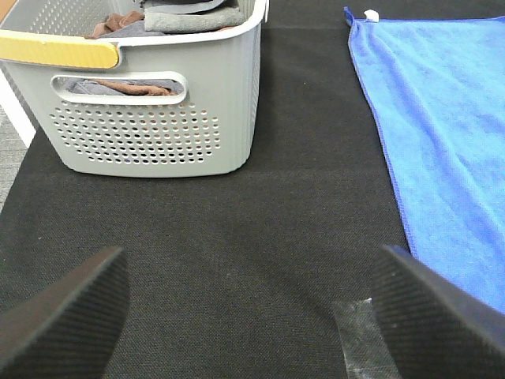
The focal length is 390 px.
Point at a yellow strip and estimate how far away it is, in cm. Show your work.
Pixel: (58, 49)
Edge pixels: (57, 65), (60, 36)
Apparent size = √((60 - 57)² + (65 - 36)²) = 29 px
True size ≈ 2.5 cm
Depth = focal length × true size / apparent size = 390 × 2.5 / 29 = 33.6 cm
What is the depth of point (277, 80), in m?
0.583
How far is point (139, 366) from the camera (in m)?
0.330
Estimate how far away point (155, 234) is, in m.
0.413
